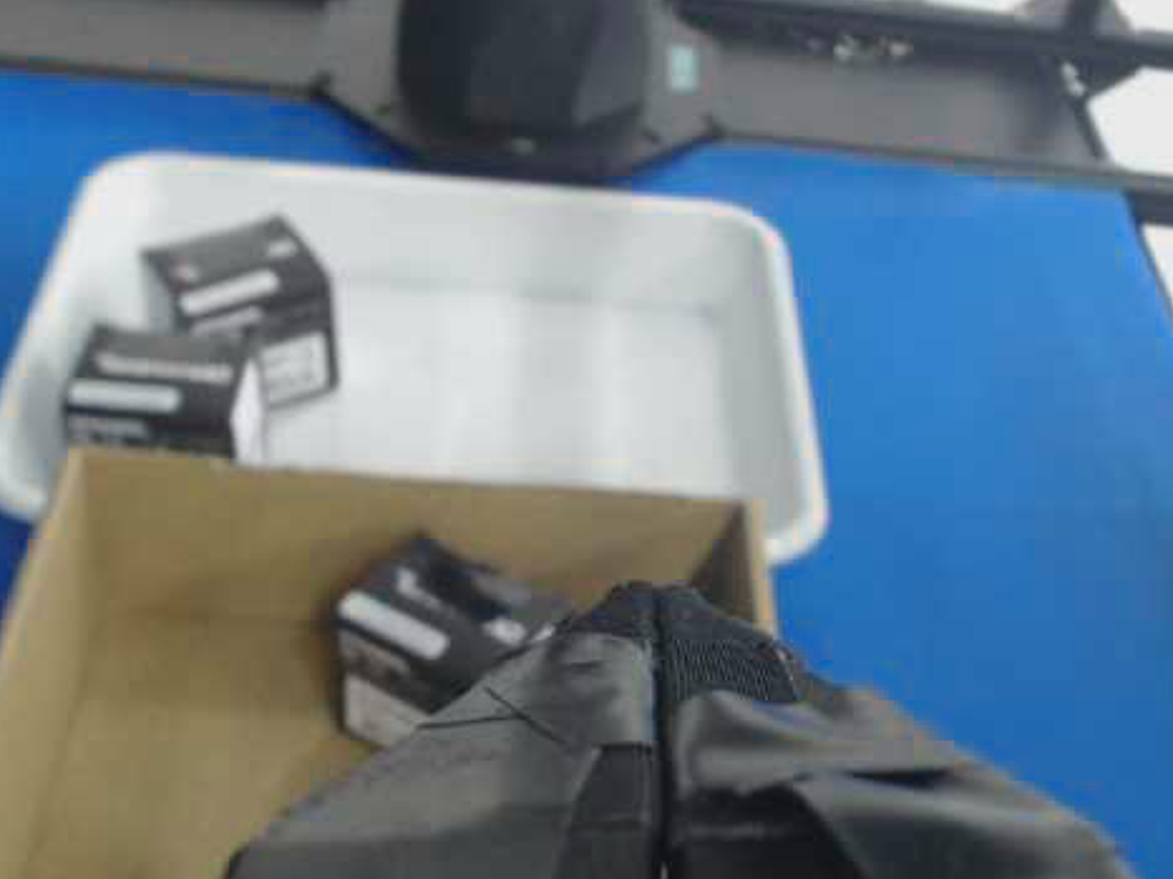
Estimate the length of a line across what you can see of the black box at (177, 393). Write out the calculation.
Physical size ≈ 6.7 cm
Endpoints: (68, 380), (260, 403)
Size in pixels = √((260 - 68)² + (403 - 380)²) = 193 px
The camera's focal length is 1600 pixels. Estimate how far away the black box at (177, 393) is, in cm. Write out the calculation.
Distance from the camera = focal length · physical size / size in pixels = 1600 · 6.7 / 193 = 55.5 cm
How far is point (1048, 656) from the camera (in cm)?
60.0
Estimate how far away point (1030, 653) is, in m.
0.60
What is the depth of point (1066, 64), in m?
0.97
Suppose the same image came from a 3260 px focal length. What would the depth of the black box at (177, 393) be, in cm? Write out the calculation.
Distance from the camera = focal length · physical size / size in pixels = 3260 · 6.7 / 193 = 113.2 cm
